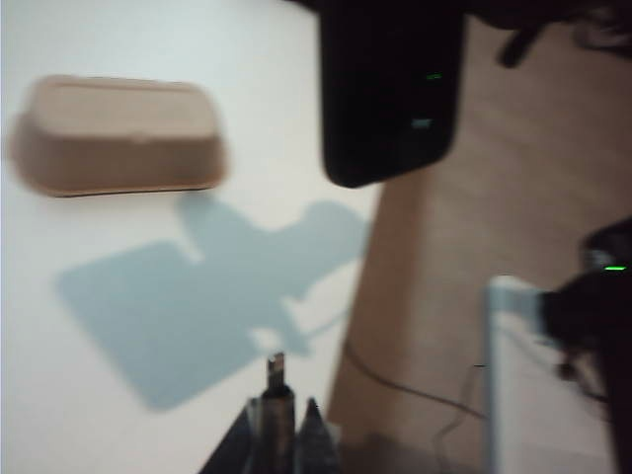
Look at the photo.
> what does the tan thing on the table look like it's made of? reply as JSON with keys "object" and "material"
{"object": "tan container", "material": "cardboard or molded paper fiber"}
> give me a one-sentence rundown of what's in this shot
A blurry view of a white tabletop with a tan container and a bluish-grey shadow on it, dark equipment at the top and right, and a brownish floor with cables beyond the table edge.
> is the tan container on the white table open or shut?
It looks shut.
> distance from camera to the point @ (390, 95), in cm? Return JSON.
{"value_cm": 18.5}
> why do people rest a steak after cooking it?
Resting helps the meat hold on to its juices when it's cut.
